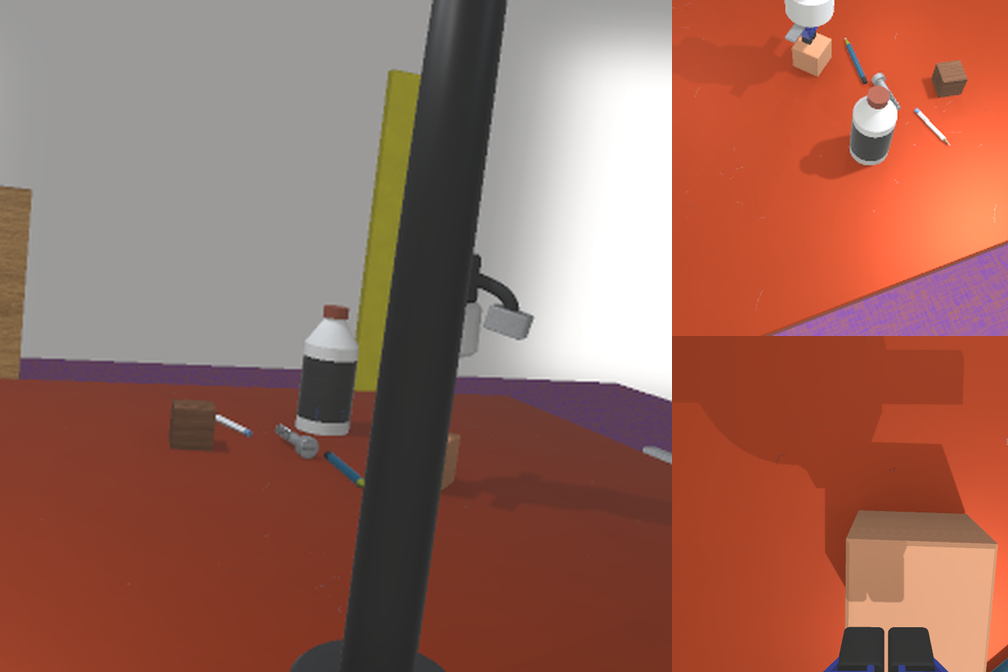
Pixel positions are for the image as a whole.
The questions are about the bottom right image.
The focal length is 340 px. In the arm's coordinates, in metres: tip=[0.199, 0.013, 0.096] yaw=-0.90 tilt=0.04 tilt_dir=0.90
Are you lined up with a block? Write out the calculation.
Block: at (923, 581)
Going straight down, the gripper lands at: (886, 615)
Offset right in the picture ≈ 0.011 m
Offset up in the picture ≈ 0.013 m
Picture right, in the arm's axes = (cos(yaw), sin(yaw)) = (cos(-0.90), sin(-0.90)) = (0.622, -0.783)
Picture up, in the arm's axes = (-sin(yaw), cos(yaw)) = (0.783, 0.622)
Move = offset right × picture right + offset up × picture up = 0.011 × (0.622, -0.783) + 0.013 × (0.783, 0.622) = (0.017, -0.001) m
Goal = tip + move = (0.199, 0.013) + (0.017, -0.001) = (0.216, 0.012) m
Distance to move = √(0.017² + (-0.001)²) = 0.017 m
Lined up (within 0.02 m)? 0.017 < 0.02, so yes
